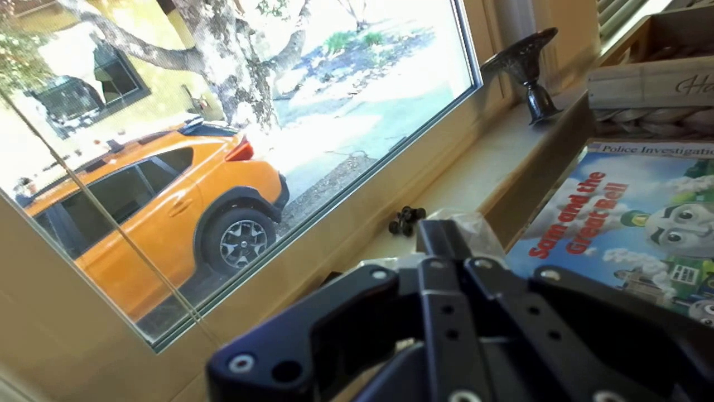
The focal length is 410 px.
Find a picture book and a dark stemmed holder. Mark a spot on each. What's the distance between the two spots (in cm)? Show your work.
Picture book: at (602, 223), depth ≈ 35.2 cm
Dark stemmed holder: at (537, 100), depth ≈ 48.6 cm
Gap in the image plane ≈ 13.9 cm
Depth gap = 48.6 − 35.2 = 13.4 cm
Straight-line distance = √(gap in the image plane² + depth gap²) = √(13.9² + 13.4²) = 19.3 cm
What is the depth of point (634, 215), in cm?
34.7
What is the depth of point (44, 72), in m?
0.28
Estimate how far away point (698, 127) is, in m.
0.40
